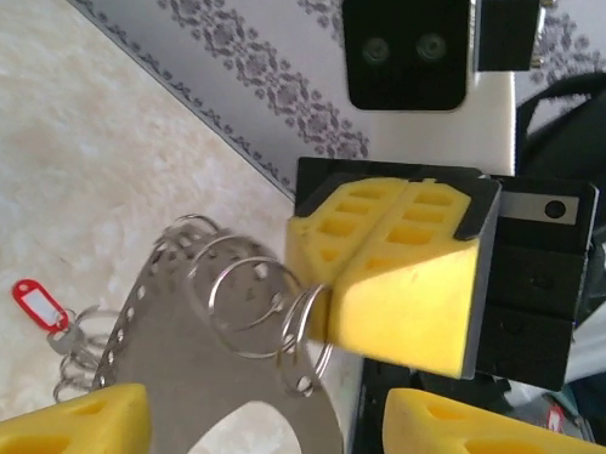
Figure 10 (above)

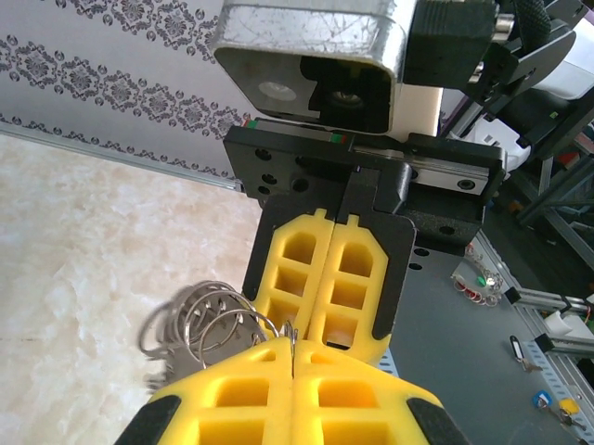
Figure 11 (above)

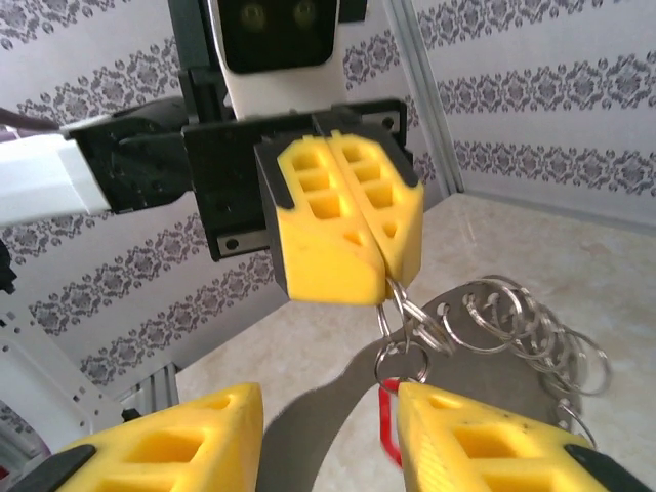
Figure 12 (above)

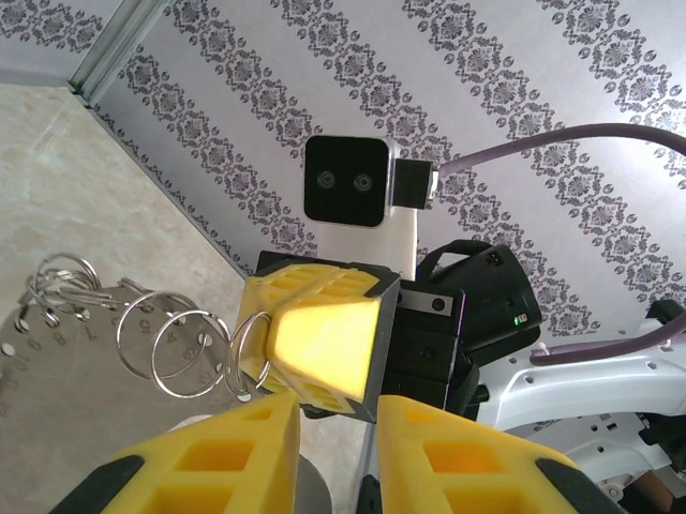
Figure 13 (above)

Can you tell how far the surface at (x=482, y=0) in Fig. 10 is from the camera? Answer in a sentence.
From the lens, the surface at (x=482, y=0) in Fig. 10 is about 15.1 centimetres away.
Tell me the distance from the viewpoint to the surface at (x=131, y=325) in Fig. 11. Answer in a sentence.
Relative to the camera, the surface at (x=131, y=325) in Fig. 11 sits at a depth of 40.8 centimetres.
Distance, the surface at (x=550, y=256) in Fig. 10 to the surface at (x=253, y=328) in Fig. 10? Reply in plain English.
Straight-line distance, the surface at (x=550, y=256) in Fig. 10 to the surface at (x=253, y=328) in Fig. 10: 10.4 centimetres.
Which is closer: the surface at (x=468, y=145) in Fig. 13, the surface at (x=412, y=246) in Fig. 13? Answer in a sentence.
Of the surface at (x=468, y=145) in Fig. 13 and the surface at (x=412, y=246) in Fig. 13, the shallower in depth is the surface at (x=412, y=246) in Fig. 13.
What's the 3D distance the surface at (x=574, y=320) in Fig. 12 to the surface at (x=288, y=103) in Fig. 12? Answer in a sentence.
The real-world distance between the surface at (x=574, y=320) in Fig. 12 and the surface at (x=288, y=103) in Fig. 12 is approximately 48.5 centimetres.
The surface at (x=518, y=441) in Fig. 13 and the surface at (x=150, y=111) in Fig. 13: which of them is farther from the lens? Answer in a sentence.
Checking the surface at (x=518, y=441) in Fig. 13 against the surface at (x=150, y=111) in Fig. 13, the farther from the camera turns out to be the surface at (x=150, y=111) in Fig. 13.
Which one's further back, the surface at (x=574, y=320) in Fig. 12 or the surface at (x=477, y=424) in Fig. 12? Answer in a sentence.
Of the surface at (x=574, y=320) in Fig. 12 and the surface at (x=477, y=424) in Fig. 12, the one farther from the camera is the surface at (x=574, y=320) in Fig. 12.
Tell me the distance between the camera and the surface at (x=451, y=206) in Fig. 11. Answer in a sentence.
The depth at the surface at (x=451, y=206) in Fig. 11 is 14.1 centimetres.
